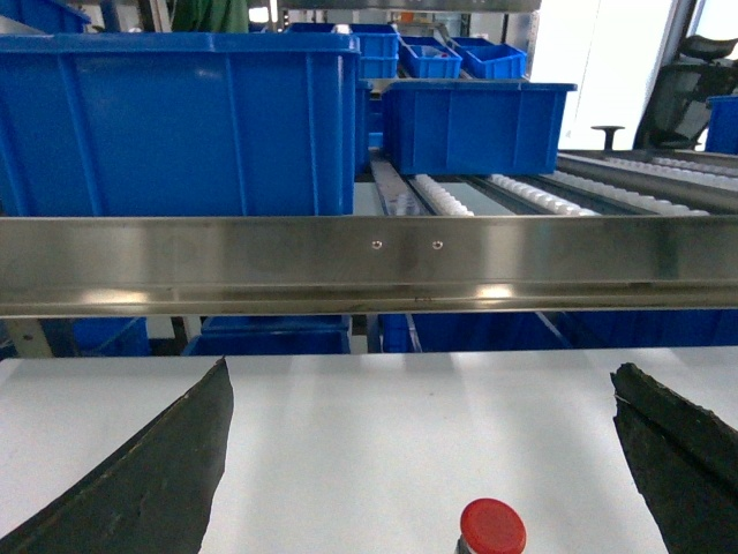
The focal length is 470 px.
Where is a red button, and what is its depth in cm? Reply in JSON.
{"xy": [492, 530], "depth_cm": 26.2}
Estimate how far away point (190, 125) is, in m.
0.39
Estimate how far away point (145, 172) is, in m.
0.41
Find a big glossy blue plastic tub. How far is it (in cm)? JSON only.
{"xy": [123, 124], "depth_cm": 39.4}
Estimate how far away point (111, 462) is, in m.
0.07
